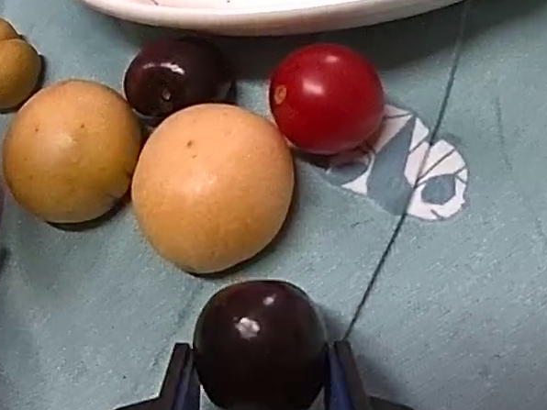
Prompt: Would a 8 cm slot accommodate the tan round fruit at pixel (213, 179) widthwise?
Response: Yep.

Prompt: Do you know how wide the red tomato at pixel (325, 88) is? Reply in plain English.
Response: Approximately 3.0 cm.

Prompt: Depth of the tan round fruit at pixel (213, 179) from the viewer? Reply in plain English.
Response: I'd estimate 13.3 cm.

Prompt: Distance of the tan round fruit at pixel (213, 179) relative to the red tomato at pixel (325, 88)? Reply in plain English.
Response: Approximately 3.7 cm.

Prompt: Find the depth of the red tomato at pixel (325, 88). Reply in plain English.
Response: That's 14.1 cm.

